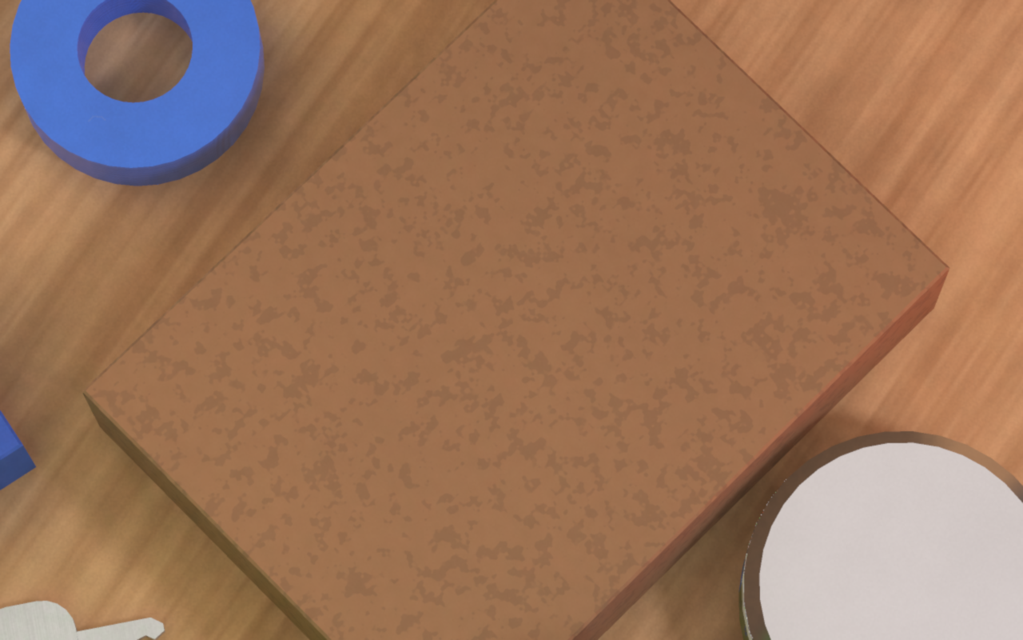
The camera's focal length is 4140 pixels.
Prompt: how far is it the spot at [434, 561] to the spot at [700, 486]
(A) 30.5 centimeters
(B) 14.9 centimeters
(C) 3.5 centimeters
(D) 7.2 centimeters
Response: (D) 7.2 centimeters

Prompt: What is the depth value of the spot at [434, 561]?
(A) 108.2 centimeters
(B) 59.1 centimeters
(C) 197.9 centimeters
Response: (A) 108.2 centimeters

Prompt: How far away does the spot at [414, 390] sit from the point where this was shot?
(A) 40.6 centimeters
(B) 24.7 centimeters
(C) 66.6 centimeters
(D) 109.2 centimeters
Response: (D) 109.2 centimeters

Prompt: Report the point-to-point distance between the spot at [905, 277] and the spot at [415, 297].
(A) 3.3 centimeters
(B) 13.0 centimeters
(C) 8.2 centimeters
(D) 5.2 centimeters
Response: (B) 13.0 centimeters

